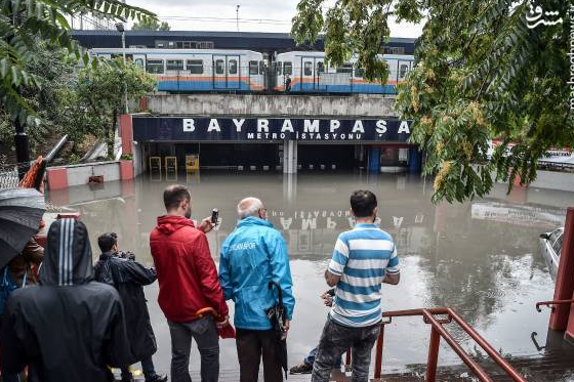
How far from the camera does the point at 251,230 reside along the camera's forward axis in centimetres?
318

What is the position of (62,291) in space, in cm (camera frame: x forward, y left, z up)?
(221, 117, -52)

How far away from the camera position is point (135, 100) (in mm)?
20649

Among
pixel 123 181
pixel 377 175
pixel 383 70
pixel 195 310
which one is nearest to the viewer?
pixel 195 310

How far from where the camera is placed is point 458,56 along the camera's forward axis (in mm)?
6442

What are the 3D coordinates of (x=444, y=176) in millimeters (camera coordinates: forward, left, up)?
(3842, -1408, 129)

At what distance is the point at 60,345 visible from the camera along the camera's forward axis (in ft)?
7.31

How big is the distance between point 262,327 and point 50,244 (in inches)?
62.7

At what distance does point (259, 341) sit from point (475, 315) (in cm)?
498

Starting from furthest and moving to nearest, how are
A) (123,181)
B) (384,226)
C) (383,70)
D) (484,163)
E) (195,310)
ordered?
(123,181) > (384,226) > (383,70) > (484,163) > (195,310)

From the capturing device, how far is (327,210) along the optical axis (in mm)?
14462

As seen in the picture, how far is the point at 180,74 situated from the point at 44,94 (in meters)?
8.17

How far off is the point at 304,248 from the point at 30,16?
8423 millimetres

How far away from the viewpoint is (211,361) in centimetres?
335

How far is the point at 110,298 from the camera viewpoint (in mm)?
2281

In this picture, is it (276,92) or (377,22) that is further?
(276,92)

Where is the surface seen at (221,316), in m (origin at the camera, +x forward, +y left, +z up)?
(3.28, 0.50, -0.97)

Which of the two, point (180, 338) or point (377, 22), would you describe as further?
point (377, 22)

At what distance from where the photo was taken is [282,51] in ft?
124

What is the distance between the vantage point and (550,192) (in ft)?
60.2

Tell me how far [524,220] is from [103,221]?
1281 centimetres

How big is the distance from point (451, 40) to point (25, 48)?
210 inches

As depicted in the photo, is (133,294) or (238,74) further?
(238,74)
